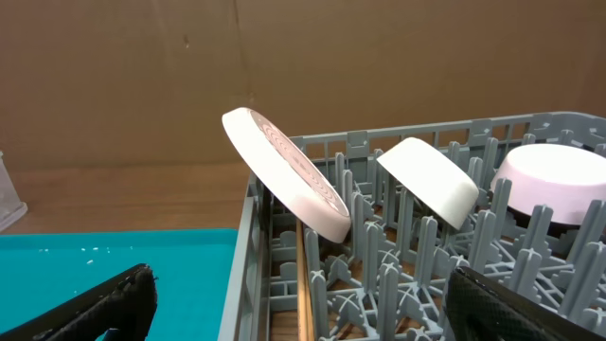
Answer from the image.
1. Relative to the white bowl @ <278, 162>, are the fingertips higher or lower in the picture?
lower
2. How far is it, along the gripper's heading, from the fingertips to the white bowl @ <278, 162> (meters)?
0.159
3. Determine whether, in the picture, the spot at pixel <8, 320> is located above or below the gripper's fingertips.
below
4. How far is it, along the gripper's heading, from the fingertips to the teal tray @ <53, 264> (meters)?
0.229
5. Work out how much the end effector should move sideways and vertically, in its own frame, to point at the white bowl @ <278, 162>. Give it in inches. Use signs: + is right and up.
-0.7, -1.1
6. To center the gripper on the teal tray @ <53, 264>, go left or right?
left
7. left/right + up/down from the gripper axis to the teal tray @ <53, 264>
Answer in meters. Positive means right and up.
-0.317, -0.202
